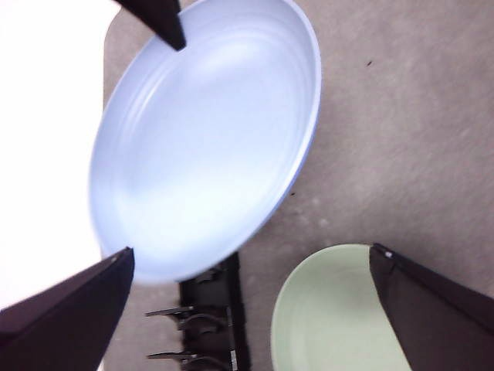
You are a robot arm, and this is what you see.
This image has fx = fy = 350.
Relative to the jaws, the side-to-side position of the blue plate at column 200, row 140 is 4.1 cm to the left.
To touch the black rack at column 208, row 317, the robot must shift its gripper 5.6 cm to the left, 24.1 cm down and 24.5 cm forward.
The side offset from the fingertips to the green plate at column 331, row 317 works out to 8.1 cm to the right.
Looking down the gripper's axis, the fingertips are behind the blue plate at column 200, row 140 by 15.2 cm.
